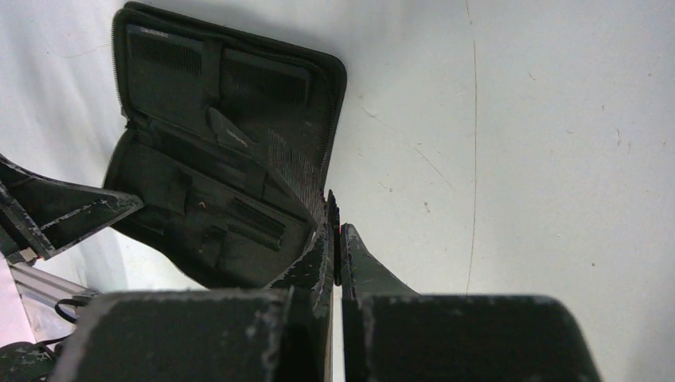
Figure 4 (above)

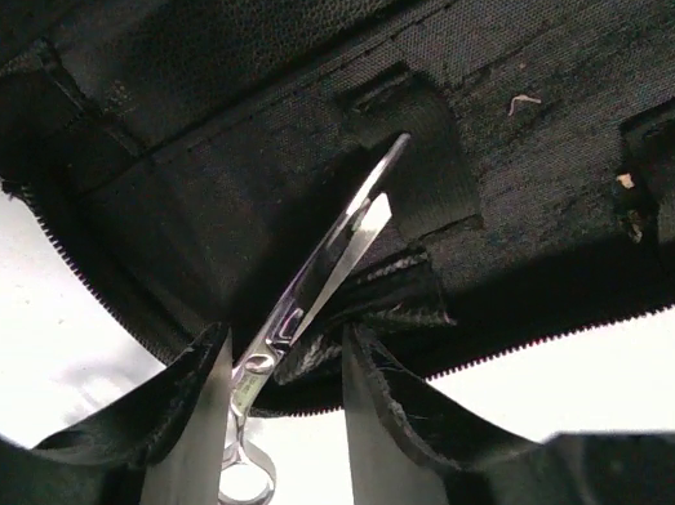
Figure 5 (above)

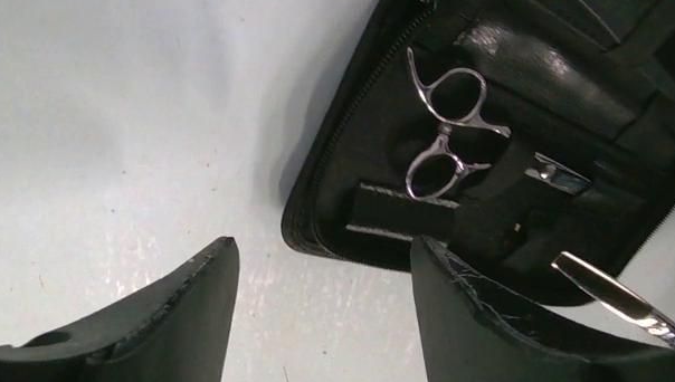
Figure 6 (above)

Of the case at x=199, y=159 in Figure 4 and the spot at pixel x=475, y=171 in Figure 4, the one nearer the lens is the spot at pixel x=475, y=171 in Figure 4.
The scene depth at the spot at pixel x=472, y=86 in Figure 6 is 18.5cm.
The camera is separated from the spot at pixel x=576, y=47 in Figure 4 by 16.5cm.
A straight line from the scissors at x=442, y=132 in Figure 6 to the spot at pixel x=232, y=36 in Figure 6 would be 8.7cm long.
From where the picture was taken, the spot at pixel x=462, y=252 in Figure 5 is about 13.0cm away.
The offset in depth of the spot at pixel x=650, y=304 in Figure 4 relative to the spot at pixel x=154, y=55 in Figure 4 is -8.5cm.
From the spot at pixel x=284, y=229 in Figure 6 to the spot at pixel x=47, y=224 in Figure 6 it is 8.5cm.
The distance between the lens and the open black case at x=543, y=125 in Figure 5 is 11.1cm.
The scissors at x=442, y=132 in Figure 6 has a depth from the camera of 18.9cm.
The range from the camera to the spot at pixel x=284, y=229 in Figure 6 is 19.3cm.
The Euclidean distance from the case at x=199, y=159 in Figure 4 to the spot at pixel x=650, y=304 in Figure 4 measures 31.5cm.
